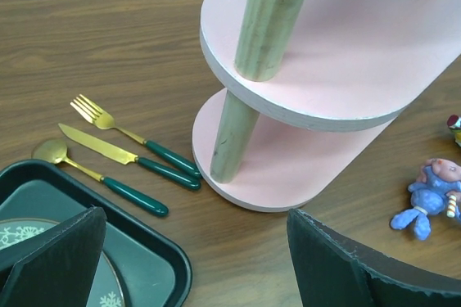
Counting only the direction the gripper points, the gold cutlery seen at (130, 155) is ahead of the jaw tips by 18 centimeters.
Moving straight along its axis, the tool tip reaches the level of the black tray seen at (151, 266) after 6 centimeters.
The black tray seen at (151, 266) is positioned to the gripper's left.
